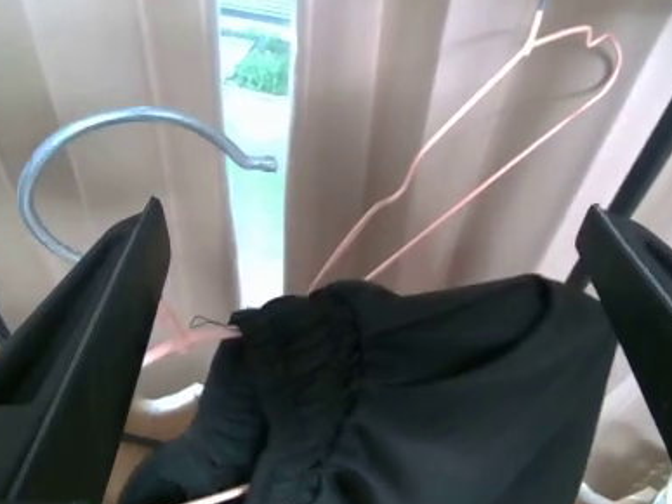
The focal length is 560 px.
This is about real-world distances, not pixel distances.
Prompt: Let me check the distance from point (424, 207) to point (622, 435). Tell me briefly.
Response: Looks like 67.5 cm.

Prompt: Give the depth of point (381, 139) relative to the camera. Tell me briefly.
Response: Around 71.9 cm.

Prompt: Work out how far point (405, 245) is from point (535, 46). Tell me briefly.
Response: Estimated: 31.6 cm.

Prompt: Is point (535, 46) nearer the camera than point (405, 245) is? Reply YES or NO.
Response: YES

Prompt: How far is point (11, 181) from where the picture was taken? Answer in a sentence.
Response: The camera is 89.1 cm from point (11, 181).

